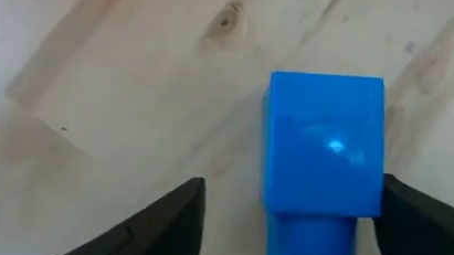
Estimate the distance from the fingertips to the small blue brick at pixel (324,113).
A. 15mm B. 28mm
B
